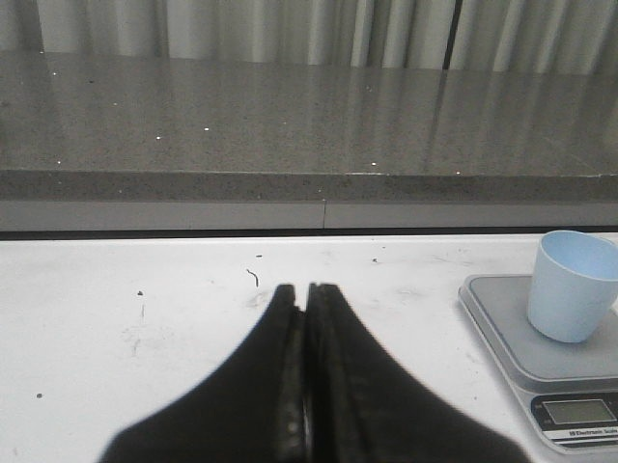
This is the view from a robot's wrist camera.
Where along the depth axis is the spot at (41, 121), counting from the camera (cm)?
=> 68.6 centimetres
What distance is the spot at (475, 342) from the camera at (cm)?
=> 48.3 centimetres
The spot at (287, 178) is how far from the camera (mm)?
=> 593 millimetres
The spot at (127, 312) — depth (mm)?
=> 491 millimetres
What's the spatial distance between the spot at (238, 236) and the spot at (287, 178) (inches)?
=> 4.2 inches
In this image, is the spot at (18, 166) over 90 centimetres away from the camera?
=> no
